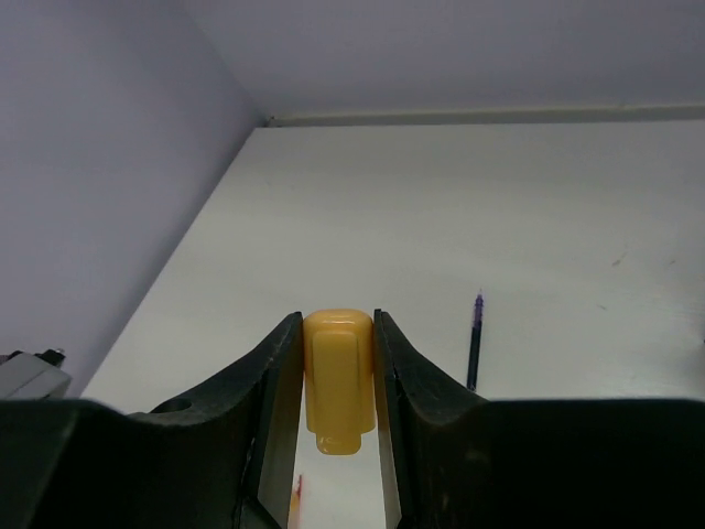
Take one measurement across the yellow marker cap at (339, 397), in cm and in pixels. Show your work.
True size ≈ 5.0 cm
Edge pixels: (337, 309), (341, 454)
Size in the image = √((341 − 337)² + (454 − 309)²) = 145 px
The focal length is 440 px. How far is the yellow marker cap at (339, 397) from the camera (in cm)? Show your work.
Depth = focal length × true size ÷ size in the image = 440 × 5.0 ÷ 145 = 15.2 cm
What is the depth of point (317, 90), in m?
0.741
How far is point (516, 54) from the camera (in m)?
0.534
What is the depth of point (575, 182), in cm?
48.8
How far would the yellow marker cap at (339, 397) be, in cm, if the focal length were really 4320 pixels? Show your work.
Depth = focal length × true size ÷ size in the image = 4320 × 5.0 ÷ 145 = 149.0 cm
